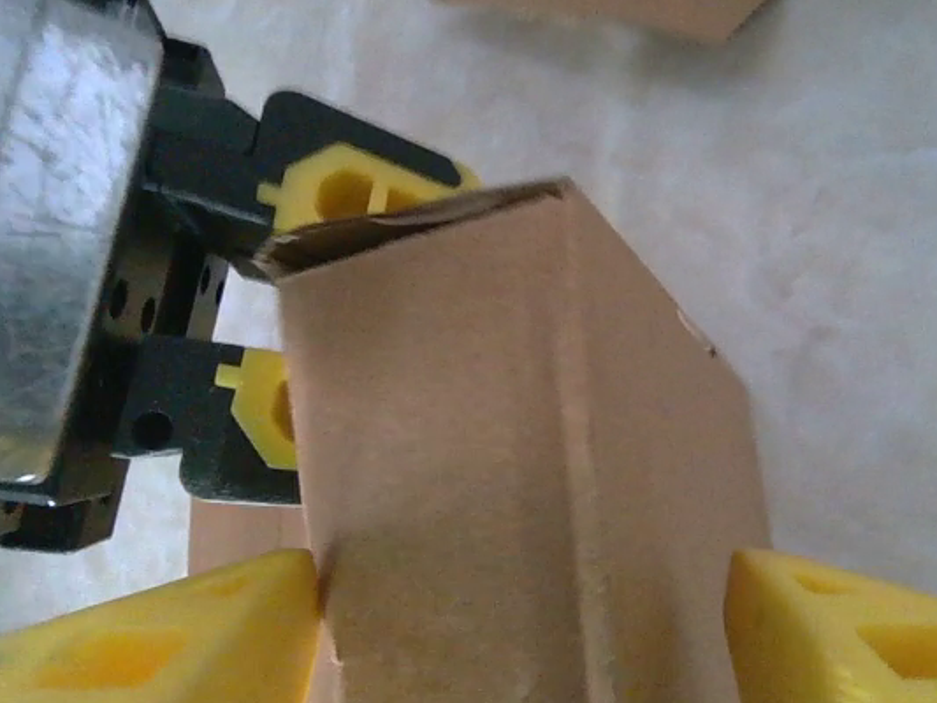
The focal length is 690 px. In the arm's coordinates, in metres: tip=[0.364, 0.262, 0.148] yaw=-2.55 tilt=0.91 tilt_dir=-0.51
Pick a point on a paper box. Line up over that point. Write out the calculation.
Paper box: at (533, 487)
Going straight down, the gripper lands at: (525, 585)
Gap right in the image: about 0.010 m
Gap up in the image: about 0.011 m
Image right, in the arm's axes = (cos(yaw), sin(yaw)) = (cos(-2.55), sin(-2.55)) = (-0.830, -0.558)
Image up, in the arm's axes = (-sin(yaw), cos(yaw)) = (0.558, -0.830)
Move = gap right * image right + gap up * image up = 0.010 * (-0.830, -0.558) + 0.011 * (0.558, -0.830) = (-0.002, -0.015) m
Goal = tip + move = (0.364, 0.262) + (-0.002, -0.015) = (0.362, 0.247) m
Distance to move = sqrt((-0.002)^2 + (-0.015)^2) = 0.015 m
Lined up before the move (within 0.02 m)? 0.015 < 0.02, so yes
